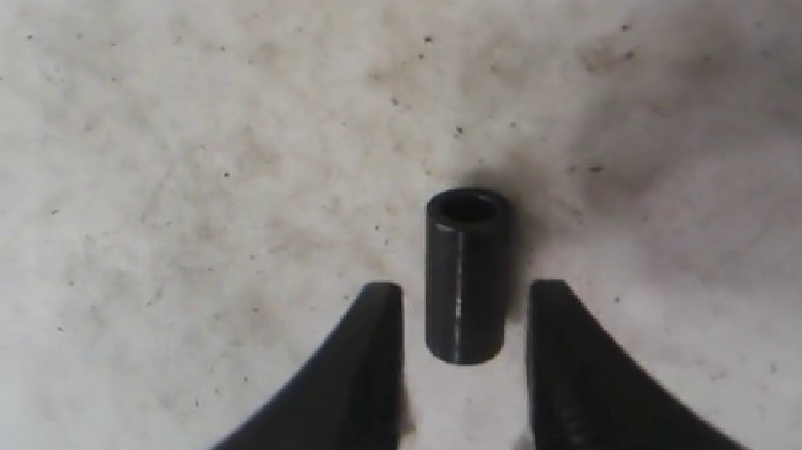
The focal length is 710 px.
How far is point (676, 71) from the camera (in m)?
0.124
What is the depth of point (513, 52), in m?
0.137
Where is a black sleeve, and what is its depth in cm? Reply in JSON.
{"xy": [467, 275], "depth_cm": 14.5}
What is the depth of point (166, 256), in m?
0.212
